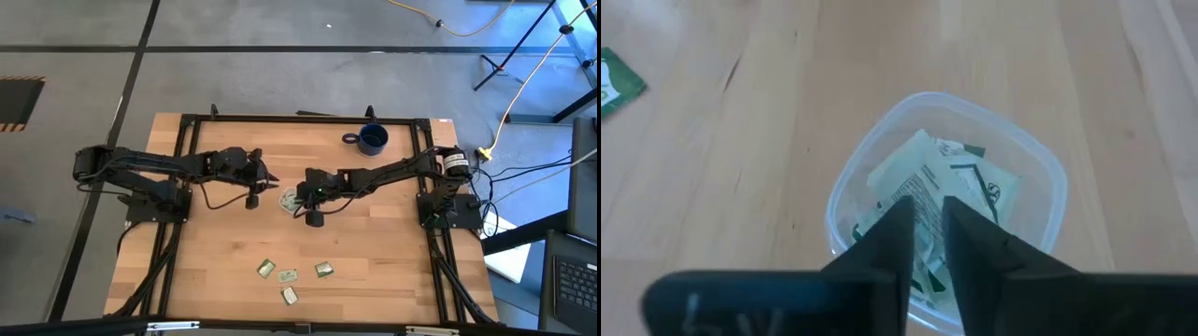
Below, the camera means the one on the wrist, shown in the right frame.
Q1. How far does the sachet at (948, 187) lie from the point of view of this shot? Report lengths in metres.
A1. ~0.132 m

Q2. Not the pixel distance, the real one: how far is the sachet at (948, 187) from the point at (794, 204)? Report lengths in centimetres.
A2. ~9.2 cm

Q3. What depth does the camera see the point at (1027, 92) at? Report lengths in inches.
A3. ~8.1 in

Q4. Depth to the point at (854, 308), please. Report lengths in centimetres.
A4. ~3.4 cm

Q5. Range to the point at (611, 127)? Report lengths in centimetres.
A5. ~18.7 cm

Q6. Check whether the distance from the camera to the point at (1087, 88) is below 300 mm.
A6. yes

